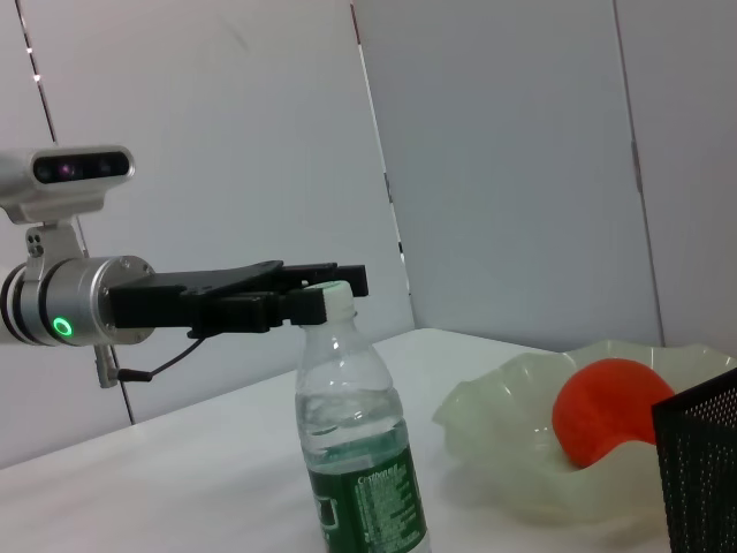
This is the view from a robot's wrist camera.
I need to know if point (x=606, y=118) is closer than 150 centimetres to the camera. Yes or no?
Yes.
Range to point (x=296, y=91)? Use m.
Close to 0.914 metres.
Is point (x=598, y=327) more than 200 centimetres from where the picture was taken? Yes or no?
No.
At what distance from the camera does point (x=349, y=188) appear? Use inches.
Close to 37.8 inches.
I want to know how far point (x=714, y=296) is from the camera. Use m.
Looks like 0.614 metres.
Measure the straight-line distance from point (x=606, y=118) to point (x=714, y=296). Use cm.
Somewhere around 19.0 centimetres.
